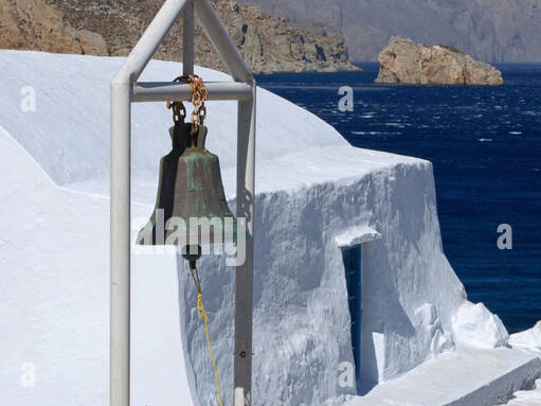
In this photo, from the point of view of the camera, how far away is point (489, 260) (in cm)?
3983

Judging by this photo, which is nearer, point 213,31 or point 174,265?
point 213,31

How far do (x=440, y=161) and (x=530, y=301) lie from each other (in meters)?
36.7

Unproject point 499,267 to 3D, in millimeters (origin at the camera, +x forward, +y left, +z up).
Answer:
(38882, -6396, -1823)

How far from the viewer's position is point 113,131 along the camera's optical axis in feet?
20.6

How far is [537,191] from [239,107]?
169 feet

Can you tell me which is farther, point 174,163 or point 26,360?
point 26,360

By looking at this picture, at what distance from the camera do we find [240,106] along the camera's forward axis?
7.40 metres

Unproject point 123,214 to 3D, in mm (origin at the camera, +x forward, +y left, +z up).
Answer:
(6296, 677, -53)

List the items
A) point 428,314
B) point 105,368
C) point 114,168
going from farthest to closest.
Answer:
point 428,314
point 105,368
point 114,168

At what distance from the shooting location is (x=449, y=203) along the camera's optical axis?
53.5 m

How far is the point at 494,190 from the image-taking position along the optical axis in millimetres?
57482

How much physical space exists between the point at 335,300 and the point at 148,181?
2075 mm

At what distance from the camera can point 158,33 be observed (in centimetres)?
643

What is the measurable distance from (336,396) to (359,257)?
1.58m

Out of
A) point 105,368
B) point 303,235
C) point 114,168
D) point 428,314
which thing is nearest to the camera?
point 114,168

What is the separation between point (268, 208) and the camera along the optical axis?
32.4 ft

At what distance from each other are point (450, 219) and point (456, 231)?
2.94 m

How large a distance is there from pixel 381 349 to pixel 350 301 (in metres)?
0.51

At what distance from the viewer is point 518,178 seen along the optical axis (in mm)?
62234

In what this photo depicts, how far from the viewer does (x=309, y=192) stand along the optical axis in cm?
1059

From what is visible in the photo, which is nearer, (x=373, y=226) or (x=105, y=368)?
(x=105, y=368)

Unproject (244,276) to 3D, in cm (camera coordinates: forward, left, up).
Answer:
(729, 14, -39)
